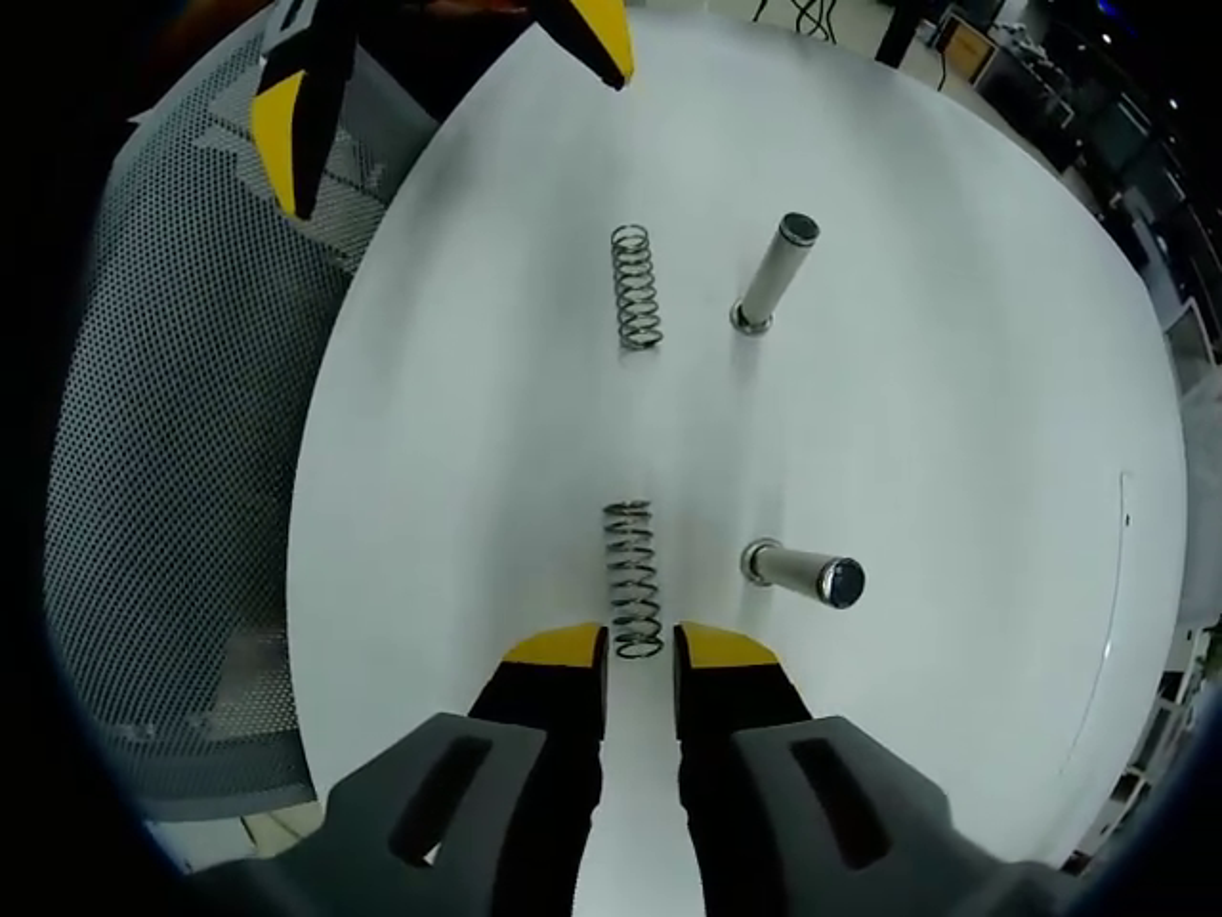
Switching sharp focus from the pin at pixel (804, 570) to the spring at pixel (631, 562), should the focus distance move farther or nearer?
Farther.
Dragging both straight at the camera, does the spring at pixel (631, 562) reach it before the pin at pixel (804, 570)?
No.
